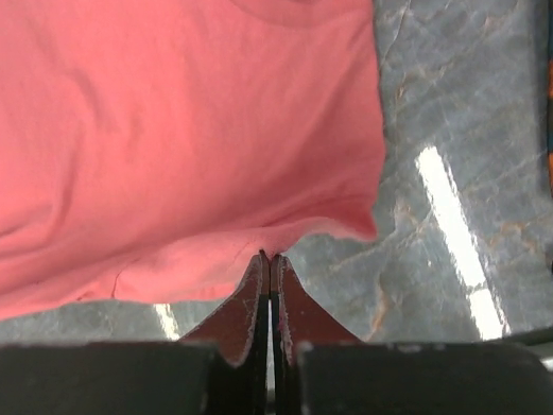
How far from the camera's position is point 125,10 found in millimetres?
329

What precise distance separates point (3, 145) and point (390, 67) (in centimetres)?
34.9

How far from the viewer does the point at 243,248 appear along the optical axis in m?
0.316

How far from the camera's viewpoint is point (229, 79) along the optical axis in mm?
315

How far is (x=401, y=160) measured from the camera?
11.49 inches

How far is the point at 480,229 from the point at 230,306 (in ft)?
0.792

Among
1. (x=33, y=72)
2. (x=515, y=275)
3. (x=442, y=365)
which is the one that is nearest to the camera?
(x=442, y=365)

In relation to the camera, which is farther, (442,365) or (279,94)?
(279,94)

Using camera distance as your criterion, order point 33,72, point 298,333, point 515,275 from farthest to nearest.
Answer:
1. point 33,72
2. point 515,275
3. point 298,333

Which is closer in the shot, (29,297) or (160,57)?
(160,57)

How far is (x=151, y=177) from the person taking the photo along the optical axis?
346 mm

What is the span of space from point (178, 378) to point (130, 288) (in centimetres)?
34.8

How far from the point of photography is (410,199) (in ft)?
0.966

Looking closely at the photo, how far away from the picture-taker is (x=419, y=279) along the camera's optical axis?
30.2 cm

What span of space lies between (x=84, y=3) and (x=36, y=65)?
71 millimetres

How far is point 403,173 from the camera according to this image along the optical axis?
29.3 centimetres

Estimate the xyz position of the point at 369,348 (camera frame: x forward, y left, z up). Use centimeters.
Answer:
(3.4, -0.8, -1.2)

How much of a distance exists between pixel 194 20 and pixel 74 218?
7.92 inches

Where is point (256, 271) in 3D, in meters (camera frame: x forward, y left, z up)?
(0.125, 0.006, -0.019)

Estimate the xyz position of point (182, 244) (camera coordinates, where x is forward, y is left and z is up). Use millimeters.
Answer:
(341, 77, -30)

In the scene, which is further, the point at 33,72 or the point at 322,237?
the point at 33,72

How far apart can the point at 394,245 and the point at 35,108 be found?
0.329 meters

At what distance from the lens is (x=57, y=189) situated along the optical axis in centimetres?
37.4
